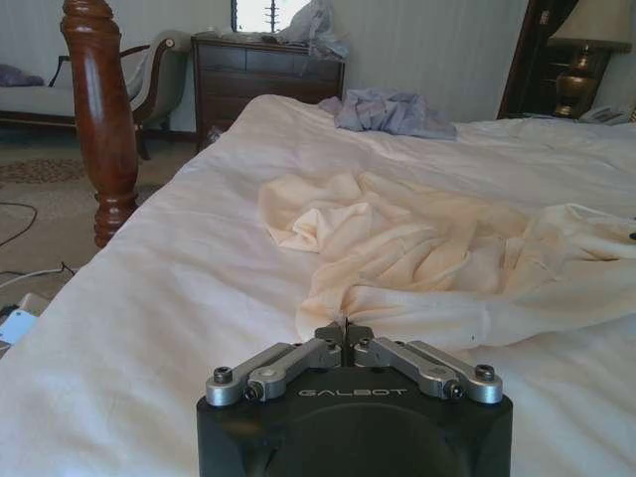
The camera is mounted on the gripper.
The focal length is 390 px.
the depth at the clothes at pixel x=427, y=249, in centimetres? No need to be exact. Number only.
38
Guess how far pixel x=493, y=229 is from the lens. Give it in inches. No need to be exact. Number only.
19
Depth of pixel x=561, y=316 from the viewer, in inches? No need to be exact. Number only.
13
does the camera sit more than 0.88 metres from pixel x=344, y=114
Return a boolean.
true
